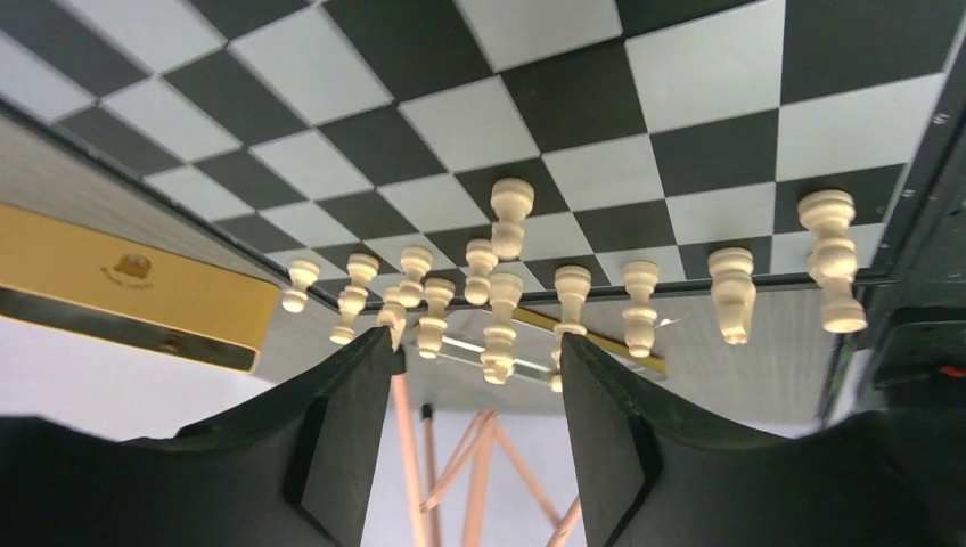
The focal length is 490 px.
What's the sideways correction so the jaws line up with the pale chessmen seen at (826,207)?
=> Something like 11.8 cm right.
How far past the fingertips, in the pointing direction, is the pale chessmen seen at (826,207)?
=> It's 3.9 cm.
